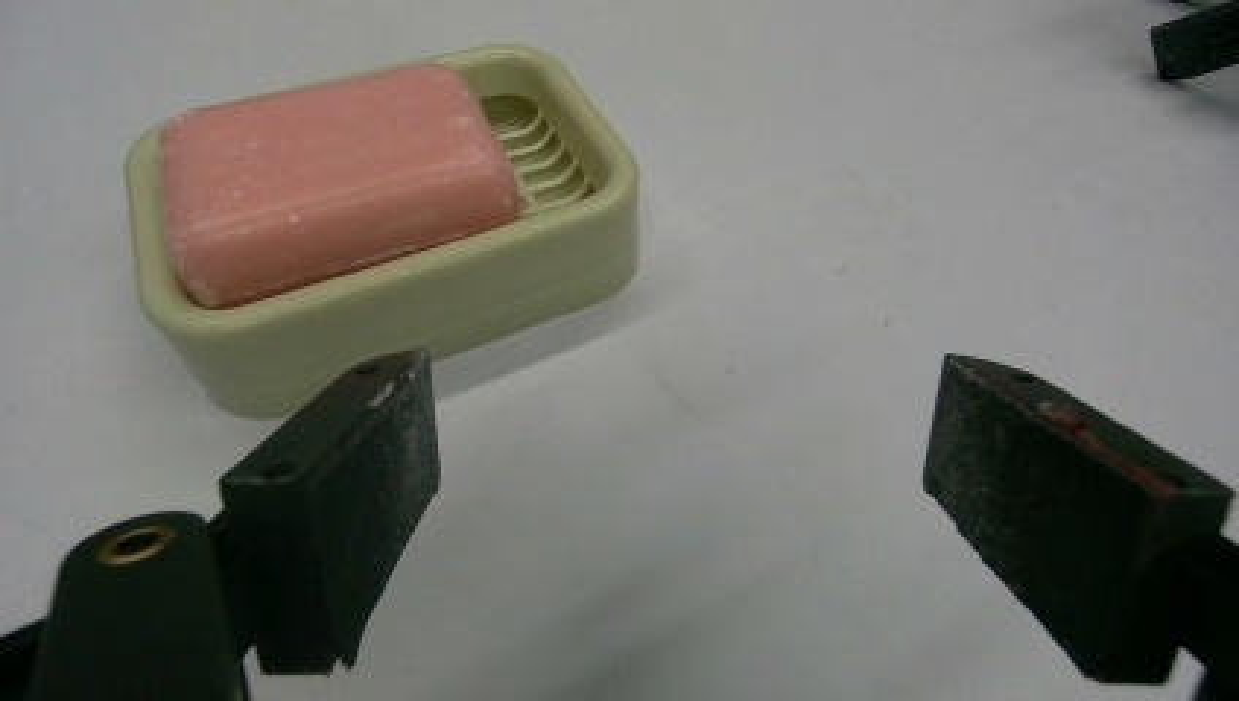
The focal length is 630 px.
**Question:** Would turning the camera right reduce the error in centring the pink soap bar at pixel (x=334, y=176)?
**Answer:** no

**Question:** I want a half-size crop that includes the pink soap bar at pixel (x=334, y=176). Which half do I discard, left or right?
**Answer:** right

